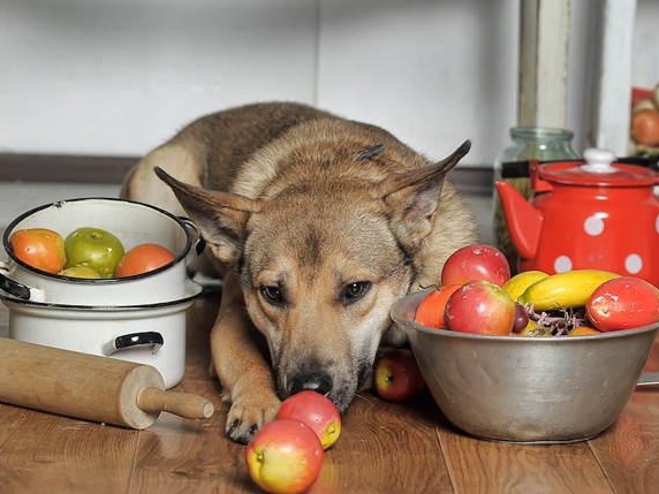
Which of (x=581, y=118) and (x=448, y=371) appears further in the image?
(x=581, y=118)

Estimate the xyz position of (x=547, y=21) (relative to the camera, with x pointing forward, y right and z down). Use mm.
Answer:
(4599, 853, -883)

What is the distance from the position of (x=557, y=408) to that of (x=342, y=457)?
0.50 meters

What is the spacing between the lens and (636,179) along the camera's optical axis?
3834mm

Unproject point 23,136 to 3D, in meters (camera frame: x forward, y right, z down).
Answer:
(6.34, -1.65, -0.60)

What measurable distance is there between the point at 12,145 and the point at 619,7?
3.41 metres

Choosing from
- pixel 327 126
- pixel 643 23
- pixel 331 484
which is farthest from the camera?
pixel 643 23

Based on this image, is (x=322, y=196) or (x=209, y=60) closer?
(x=322, y=196)

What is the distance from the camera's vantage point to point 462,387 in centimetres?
266

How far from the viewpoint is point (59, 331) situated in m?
3.00

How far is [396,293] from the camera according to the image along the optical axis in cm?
300

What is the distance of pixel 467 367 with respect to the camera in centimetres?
262

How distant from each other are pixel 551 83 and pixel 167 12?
93.4 inches

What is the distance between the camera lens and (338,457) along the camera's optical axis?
2.66m

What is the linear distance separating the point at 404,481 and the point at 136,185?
211cm

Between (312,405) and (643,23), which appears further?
(643,23)

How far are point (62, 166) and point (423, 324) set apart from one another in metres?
4.03

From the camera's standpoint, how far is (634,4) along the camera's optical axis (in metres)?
4.45

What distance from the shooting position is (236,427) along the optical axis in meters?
2.75

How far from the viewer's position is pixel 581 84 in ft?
20.3

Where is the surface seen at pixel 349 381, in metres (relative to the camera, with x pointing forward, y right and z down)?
(2.79, 0.05, 0.32)

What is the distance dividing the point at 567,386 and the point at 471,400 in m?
0.22

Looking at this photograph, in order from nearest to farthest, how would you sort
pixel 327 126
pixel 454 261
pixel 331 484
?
pixel 331 484
pixel 454 261
pixel 327 126
